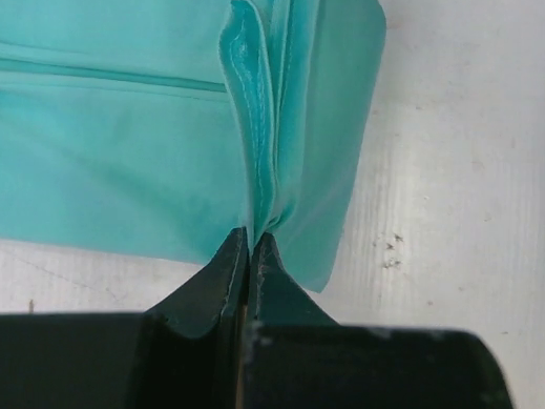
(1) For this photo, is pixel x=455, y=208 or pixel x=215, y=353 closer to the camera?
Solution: Pixel x=215, y=353.
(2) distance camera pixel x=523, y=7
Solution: 25.0 centimeters.
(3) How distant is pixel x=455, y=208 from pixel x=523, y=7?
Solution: 13.0 centimeters.
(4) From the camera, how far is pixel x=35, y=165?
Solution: 25.4 centimeters.
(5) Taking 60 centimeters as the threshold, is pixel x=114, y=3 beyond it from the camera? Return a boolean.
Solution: False
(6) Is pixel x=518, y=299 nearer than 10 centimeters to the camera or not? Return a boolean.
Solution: False
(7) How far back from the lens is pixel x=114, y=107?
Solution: 25.0 centimeters.
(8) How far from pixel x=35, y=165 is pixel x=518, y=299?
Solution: 31.5 centimeters.
